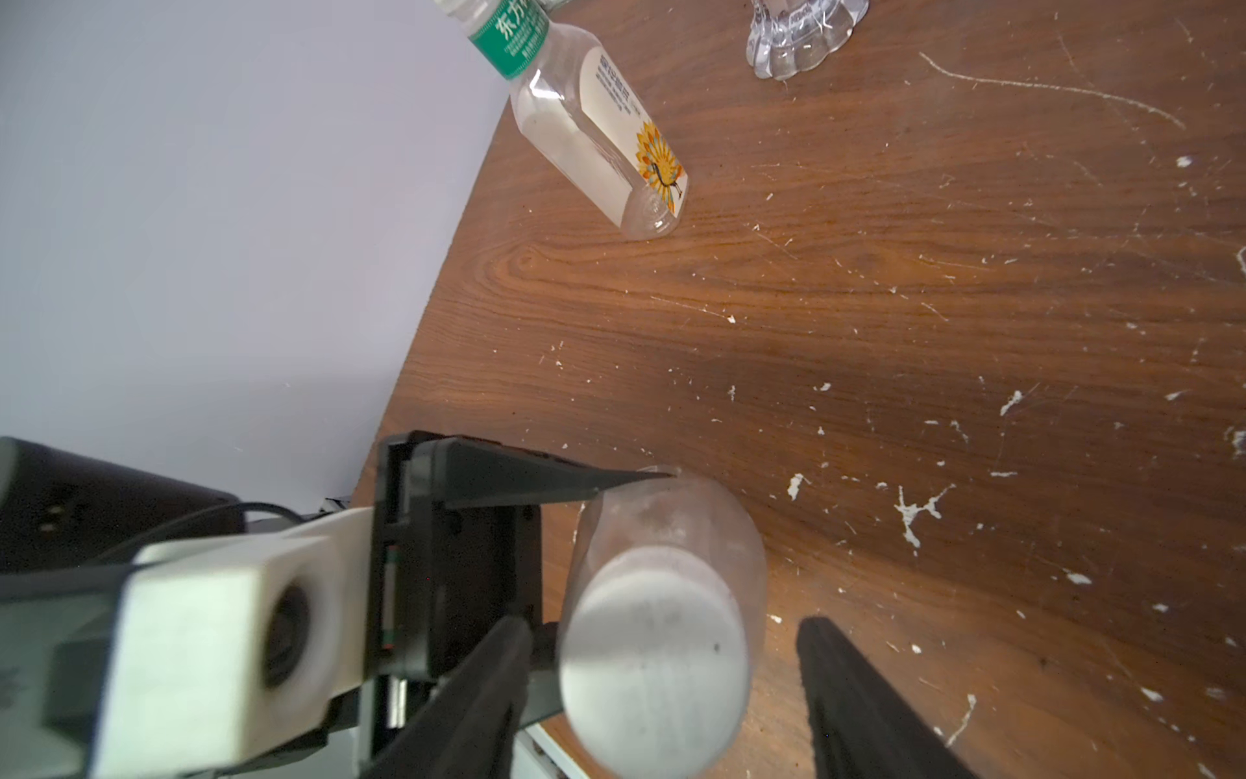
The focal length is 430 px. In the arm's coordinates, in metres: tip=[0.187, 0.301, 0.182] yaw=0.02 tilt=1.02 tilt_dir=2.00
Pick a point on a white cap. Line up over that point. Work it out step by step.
White cap: pixel (654, 668)
Where the gripper would land: (647, 641)
Gap right in the image ≈ 0.007 m
Gap up in the image ≈ -0.004 m
Image right, in the arm's axes = (cos(yaw), sin(yaw)) = (cos(0.02), sin(0.02)) = (1.000, 0.020)
Image up, in the arm's axes = (-sin(yaw), cos(yaw)) = (-0.020, 1.000)
Move = gap right * image right + gap up * image up = 0.007 * (1.000, 0.020) + (-0.004) * (-0.020, 1.000) = (0.007, -0.004) m
Goal = tip + move = (0.187, 0.301) + (0.007, -0.004) = (0.194, 0.297) m
Distance to move = sqrt(0.007^2 + (-0.004)^2) = 0.008 m
Lined up already (within 0.02 m)? 0.008 < 0.02, so yes
